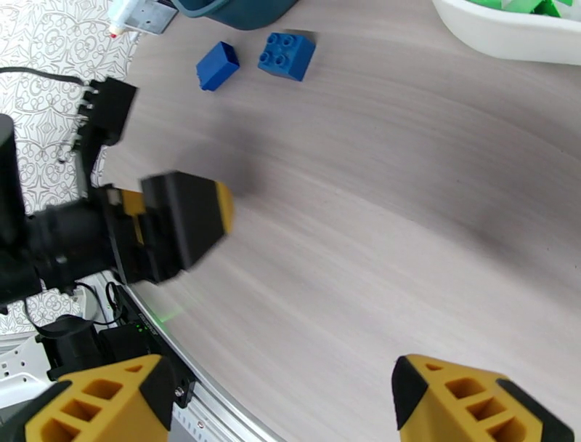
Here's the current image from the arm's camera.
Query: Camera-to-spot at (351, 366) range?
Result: 19.4 centimeters
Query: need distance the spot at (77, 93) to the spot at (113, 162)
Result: 16.9 centimeters
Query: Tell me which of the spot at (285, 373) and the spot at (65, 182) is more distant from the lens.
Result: the spot at (65, 182)
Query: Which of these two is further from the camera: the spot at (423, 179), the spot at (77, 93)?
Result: the spot at (77, 93)
